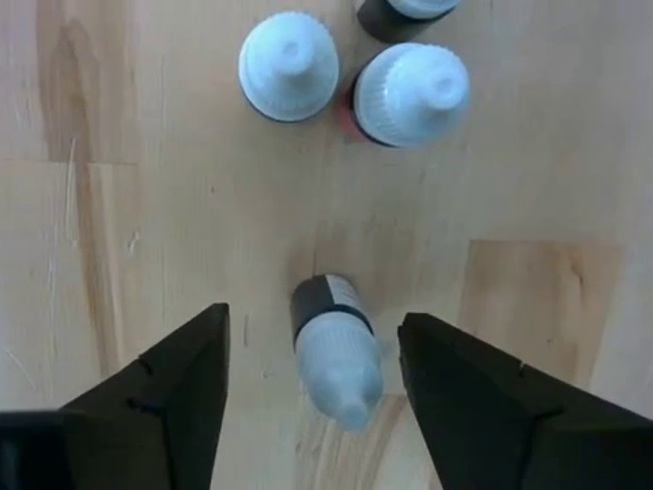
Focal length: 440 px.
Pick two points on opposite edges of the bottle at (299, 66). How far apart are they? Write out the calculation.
Physical size ≈ 1.6 cm
Endpoints: (238, 66), (338, 66)
Size in the image = 338 - 238 = 100 px
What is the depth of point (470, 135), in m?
0.110
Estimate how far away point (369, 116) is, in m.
0.076
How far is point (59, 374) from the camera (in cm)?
12.7
